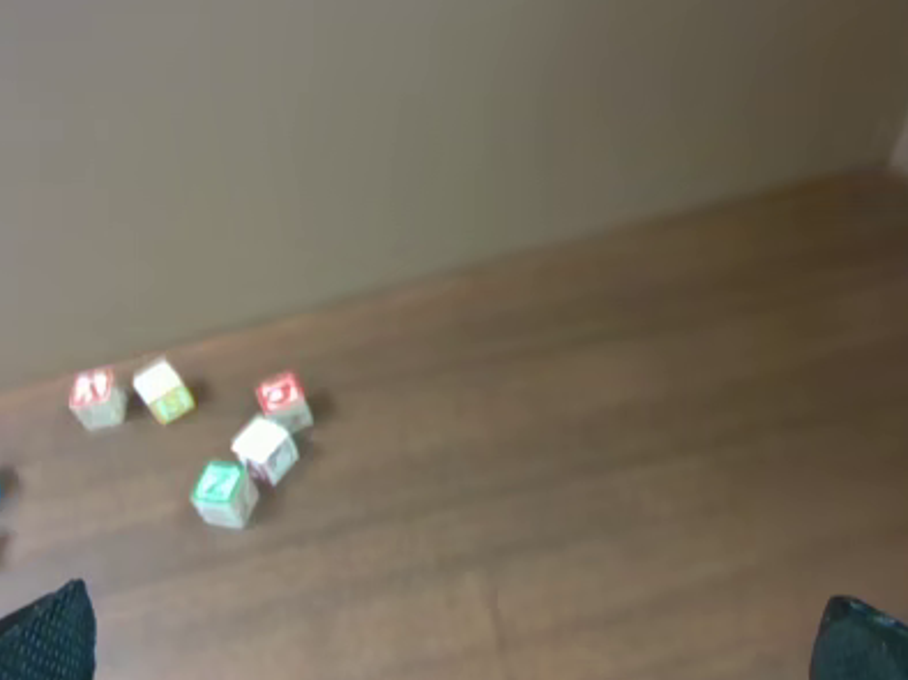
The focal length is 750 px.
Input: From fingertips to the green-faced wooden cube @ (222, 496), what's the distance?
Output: 42.5 cm
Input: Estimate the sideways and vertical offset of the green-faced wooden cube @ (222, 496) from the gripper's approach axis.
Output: 15.4 cm left, 21.5 cm down
